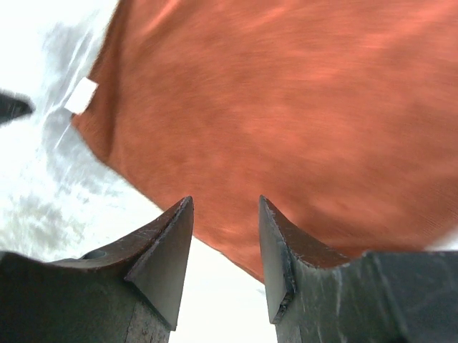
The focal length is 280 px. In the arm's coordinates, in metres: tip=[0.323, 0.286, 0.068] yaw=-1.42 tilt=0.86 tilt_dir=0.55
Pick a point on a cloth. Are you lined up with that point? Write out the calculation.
Cloth: at (317, 105)
Where the gripper would land if lowered vertically: (259, 189)
Gap right in the picture ≈ 0.038 m
Gap up in the picture ≈ 0.056 m
Picture right, in the arm's axes = (cos(yaw), sin(yaw)) = (cos(-1.42), sin(-1.42)) = (0.150, -0.989)
Picture up, in the arm's axes = (-sin(yaw), cos(yaw)) = (0.989, 0.150)
Move = gap right * picture right + gap up * picture up = 0.038 * (0.150, -0.989) + 0.056 * (0.989, 0.150) = (0.061, -0.029) m
Target = tip + move = (0.323, 0.286) + (0.061, -0.029) = (0.384, 0.257) m
Length of the move = sqrt(0.061^2 + (-0.029)^2) = 0.068 m
Lined up (within 0.02 m)? 0.068 >= 0.02, so no
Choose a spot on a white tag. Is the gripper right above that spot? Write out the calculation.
White tag: at (88, 91)
Where the gripper would land if lowered vertically: (259, 189)
Gap right in the picture ≈ -0.151 m
Gap up in the picture ≈ 0.076 m
Picture right, in the arm's axes = (cos(yaw), sin(yaw)) = (cos(-1.42), sin(-1.42)) = (0.150, -0.989)
Picture up, in the arm's axes = (-sin(yaw), cos(yaw)) = (0.989, 0.150)
Move = gap right * picture right + gap up * picture up = -0.151 * (0.150, -0.989) + 0.076 * (0.989, 0.150) = (0.053, 0.161) m
Target = tip + move = (0.323, 0.286) + (0.053, 0.161) = (0.376, 0.447) m
Length of the move = sqrt(0.053^2 + 0.161^2) = 0.169 m
Lined up (within 0.02 m)? 0.169 >= 0.02, so no
